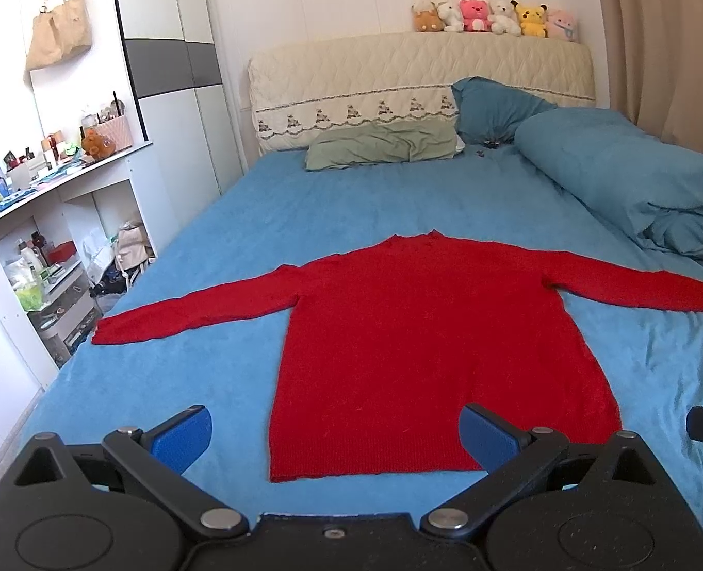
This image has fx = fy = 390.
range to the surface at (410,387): 0.45 meters
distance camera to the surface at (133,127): 1.06 meters
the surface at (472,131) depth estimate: 1.58 meters
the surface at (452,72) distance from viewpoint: 1.59 meters
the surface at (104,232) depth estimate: 1.27 meters
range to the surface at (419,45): 1.56 meters
